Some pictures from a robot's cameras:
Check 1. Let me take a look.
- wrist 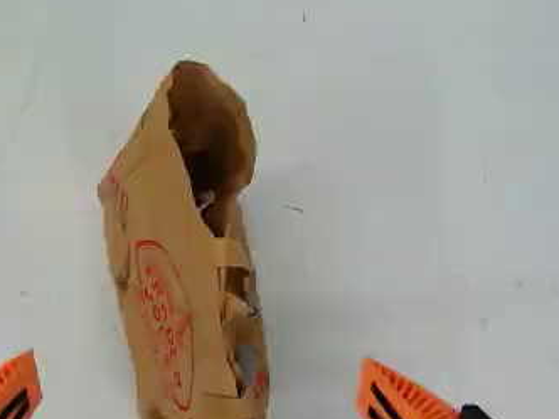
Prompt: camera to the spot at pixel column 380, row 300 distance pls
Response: 60 centimeters

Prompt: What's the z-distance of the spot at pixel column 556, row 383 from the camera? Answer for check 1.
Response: 63 centimeters

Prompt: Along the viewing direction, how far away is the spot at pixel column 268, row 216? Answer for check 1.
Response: 59 centimeters

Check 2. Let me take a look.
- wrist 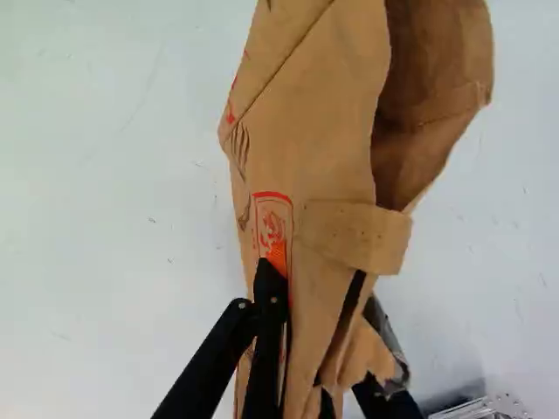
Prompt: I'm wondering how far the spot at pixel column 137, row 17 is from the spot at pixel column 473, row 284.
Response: 87 centimeters

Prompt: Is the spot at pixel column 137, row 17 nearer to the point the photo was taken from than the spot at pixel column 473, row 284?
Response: yes

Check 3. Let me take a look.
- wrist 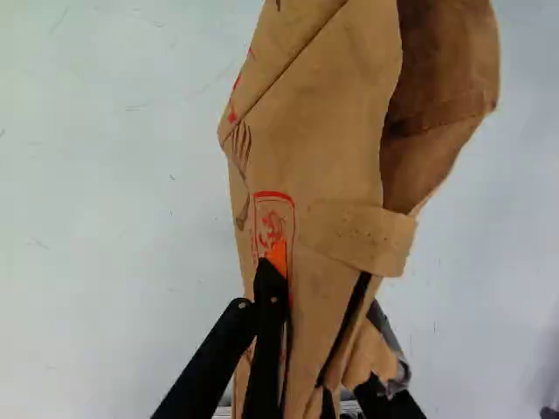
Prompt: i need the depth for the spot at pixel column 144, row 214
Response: 54 centimeters

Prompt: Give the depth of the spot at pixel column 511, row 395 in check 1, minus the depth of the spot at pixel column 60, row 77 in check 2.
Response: 22 centimeters

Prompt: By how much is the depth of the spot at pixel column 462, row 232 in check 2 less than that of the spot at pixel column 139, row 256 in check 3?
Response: 13 centimeters

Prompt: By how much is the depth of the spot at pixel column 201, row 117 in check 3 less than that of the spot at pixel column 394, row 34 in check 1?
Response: 11 centimeters

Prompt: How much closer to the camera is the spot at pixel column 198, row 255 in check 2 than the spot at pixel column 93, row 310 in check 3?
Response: 11 centimeters

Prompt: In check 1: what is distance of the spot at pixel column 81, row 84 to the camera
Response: 57 centimeters

